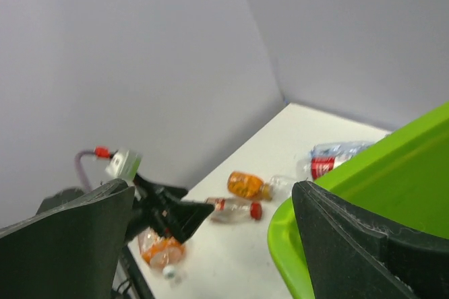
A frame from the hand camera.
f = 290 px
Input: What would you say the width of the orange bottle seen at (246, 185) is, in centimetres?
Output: 6.0 centimetres.
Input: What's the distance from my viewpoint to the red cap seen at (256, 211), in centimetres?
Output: 70.3 centimetres.
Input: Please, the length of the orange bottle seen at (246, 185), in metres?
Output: 0.118 metres.
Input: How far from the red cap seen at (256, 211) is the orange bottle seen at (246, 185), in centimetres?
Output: 7.8 centimetres.
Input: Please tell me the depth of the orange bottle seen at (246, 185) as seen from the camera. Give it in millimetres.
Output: 754 millimetres.
